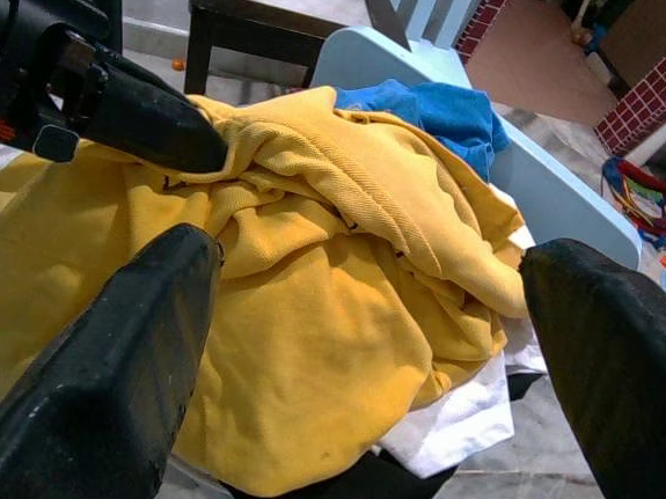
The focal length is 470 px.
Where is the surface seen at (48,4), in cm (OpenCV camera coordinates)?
(-9.5, -8.2, 15.5)

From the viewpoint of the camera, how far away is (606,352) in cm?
7.3

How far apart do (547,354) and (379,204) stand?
13.3cm

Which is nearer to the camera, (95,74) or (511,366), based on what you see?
(95,74)

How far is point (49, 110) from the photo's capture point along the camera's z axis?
166 millimetres

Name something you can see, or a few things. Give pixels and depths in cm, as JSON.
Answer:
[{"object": "yellow shirt", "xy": [315, 317], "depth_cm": 21.4}]

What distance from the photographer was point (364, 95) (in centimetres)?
39.3

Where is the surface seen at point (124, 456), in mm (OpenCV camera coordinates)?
(-28, 28, 64)

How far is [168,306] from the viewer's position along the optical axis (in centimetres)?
7.2

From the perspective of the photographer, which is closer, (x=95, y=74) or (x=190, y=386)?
(x=190, y=386)

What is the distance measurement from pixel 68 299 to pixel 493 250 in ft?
0.854

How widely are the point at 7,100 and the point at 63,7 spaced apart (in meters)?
0.037

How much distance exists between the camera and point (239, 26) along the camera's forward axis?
2.560ft

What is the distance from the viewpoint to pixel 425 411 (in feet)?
0.867

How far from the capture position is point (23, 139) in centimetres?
16.8

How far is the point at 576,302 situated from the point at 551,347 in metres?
0.014

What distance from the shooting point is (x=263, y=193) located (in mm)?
214

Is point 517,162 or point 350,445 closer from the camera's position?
point 350,445
